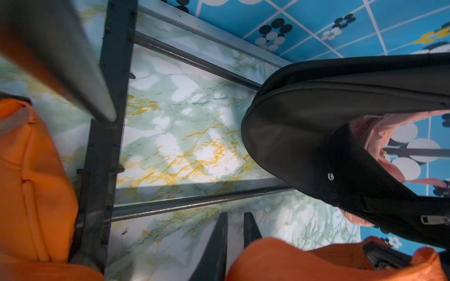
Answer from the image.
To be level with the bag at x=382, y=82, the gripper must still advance 6.2 centimeters.
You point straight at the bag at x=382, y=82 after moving 11.5 centimeters right and 6.5 centimeters up.
